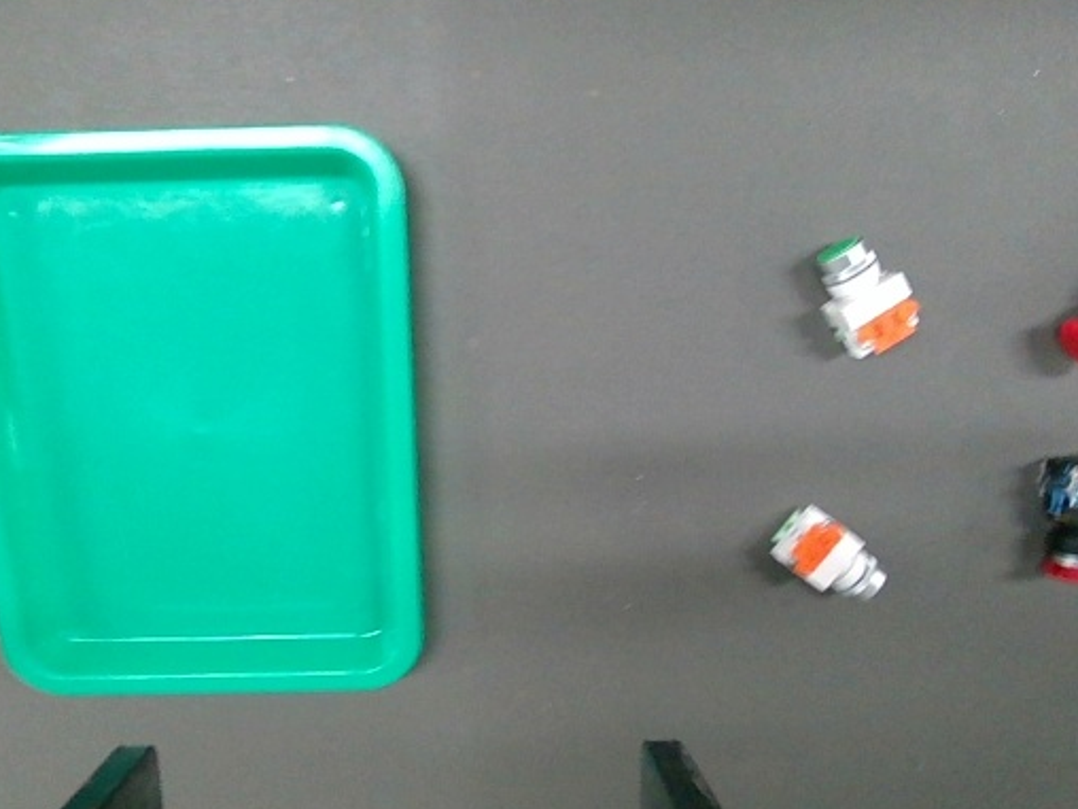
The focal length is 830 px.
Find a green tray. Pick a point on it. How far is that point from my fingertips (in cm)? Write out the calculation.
Where the fingertips would meet: pixel (404, 797), depth: about 16.4 cm
Green tray: pixel (175, 323), depth: about 48.3 cm
Forward = object depth - fingertip depth = 48.3 - 16.4 = 31.9 cm
Right of the fingertips: about -15.5 cm
Down from the fingertips: about -15.8 cm
Distance = sqrt(forward^2 + right^2 + down^2) = sqrt(31.9^2 + (-15.5)^2 + (-15.8)^2) = 38.8 cm
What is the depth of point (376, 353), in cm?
48.4
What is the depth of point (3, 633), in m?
0.509
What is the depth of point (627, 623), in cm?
53.8
